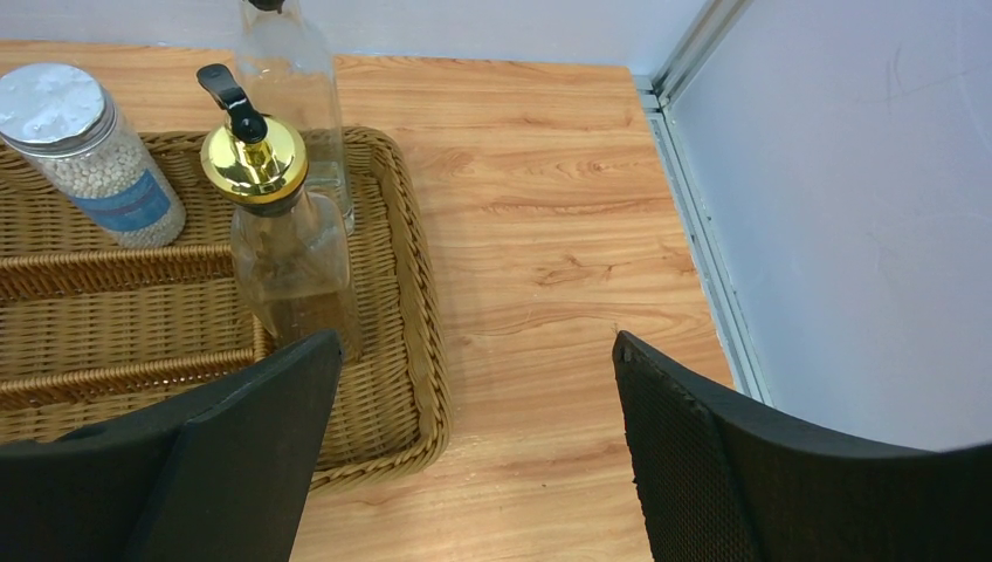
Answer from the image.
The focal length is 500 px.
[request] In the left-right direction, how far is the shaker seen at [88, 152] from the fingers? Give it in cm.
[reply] Maybe 23.5cm left.
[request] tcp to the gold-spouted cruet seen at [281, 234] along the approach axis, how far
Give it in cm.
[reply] About 6.7cm along the axis.
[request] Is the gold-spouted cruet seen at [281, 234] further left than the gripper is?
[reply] Yes.
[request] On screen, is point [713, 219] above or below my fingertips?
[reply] Point [713, 219] appears above the fingertips in the picture.
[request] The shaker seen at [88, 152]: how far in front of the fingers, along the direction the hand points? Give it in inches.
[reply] Roughly 6.6in.
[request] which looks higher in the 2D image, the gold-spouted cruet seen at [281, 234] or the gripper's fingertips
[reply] The gold-spouted cruet seen at [281, 234] is higher in the 2D image.
